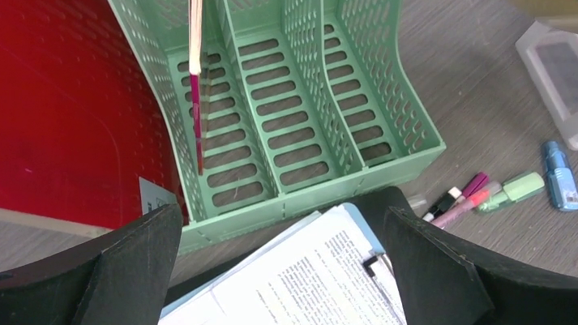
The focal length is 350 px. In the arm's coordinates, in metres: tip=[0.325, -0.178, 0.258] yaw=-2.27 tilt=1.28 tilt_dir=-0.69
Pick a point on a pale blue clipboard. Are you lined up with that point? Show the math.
Pale blue clipboard: at (348, 206)
Where the gripper would land if it went straight down: (286, 272)
Error right in the picture ≈ 0.066 m
Error up in the picture ≈ 0.067 m
Picture right, in the arm's axes = (cos(yaw), sin(yaw)) = (cos(-2.27), sin(-2.27)) = (-0.644, -0.765)
Picture up, in the arm's axes = (-sin(yaw), cos(yaw)) = (0.765, -0.644)
Move = error right × picture right + error up × picture up = 0.066 × (-0.644, -0.765) + 0.067 × (0.765, -0.644) = (0.009, -0.094) m
New position = tip + move = (0.325, -0.178) + (0.009, -0.094) = (0.334, -0.272) m
Distance to move = √(0.009² + (-0.094)²) = 0.094 m
Lined up (within 0.02 m)? 0.094 ≥ 0.02, so no
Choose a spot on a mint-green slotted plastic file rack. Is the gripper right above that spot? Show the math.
Mint-green slotted plastic file rack: at (322, 134)
Where the gripper would land if it went straight down: (286, 272)
Error right in the picture ≈ 0.043 m
Error up in the picture ≈ 0.163 m
Picture right, in the arm's axes = (cos(yaw), sin(yaw)) = (cos(-2.27), sin(-2.27)) = (-0.644, -0.765)
Picture up, in the arm's axes = (-sin(yaw), cos(yaw)) = (0.765, -0.644)
Move = error right × picture right + error up × picture up = 0.043 × (-0.644, -0.765) + 0.163 × (0.765, -0.644) = (0.097, -0.138) m
New position = tip + move = (0.325, -0.178) + (0.097, -0.138) = (0.422, -0.316) m
Distance to move = √(0.097² + (-0.138)²) = 0.169 m
Lined up (within 0.02 m)? 0.169 ≥ 0.02, so no
